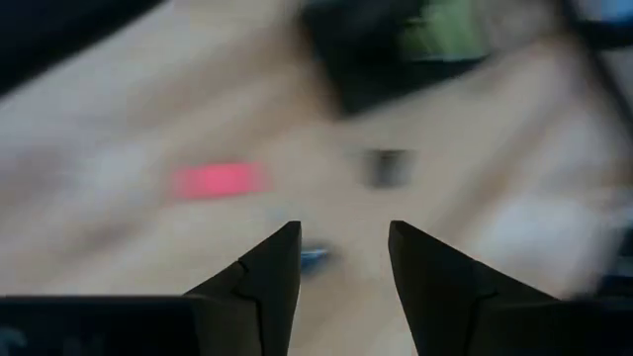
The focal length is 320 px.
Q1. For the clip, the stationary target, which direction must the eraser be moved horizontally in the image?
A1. Right.

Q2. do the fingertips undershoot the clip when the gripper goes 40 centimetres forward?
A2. No.

